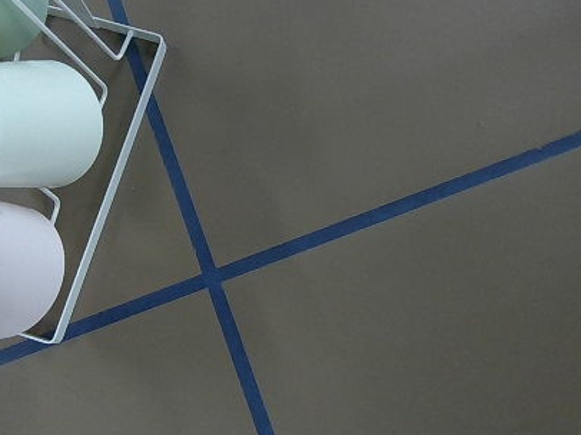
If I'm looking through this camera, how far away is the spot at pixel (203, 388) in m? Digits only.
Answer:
0.43
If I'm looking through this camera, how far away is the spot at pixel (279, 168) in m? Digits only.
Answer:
0.46
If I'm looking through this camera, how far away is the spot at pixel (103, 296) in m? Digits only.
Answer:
0.45
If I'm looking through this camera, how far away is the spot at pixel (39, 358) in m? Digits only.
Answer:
0.44
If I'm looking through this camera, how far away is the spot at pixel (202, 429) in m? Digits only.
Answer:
0.43
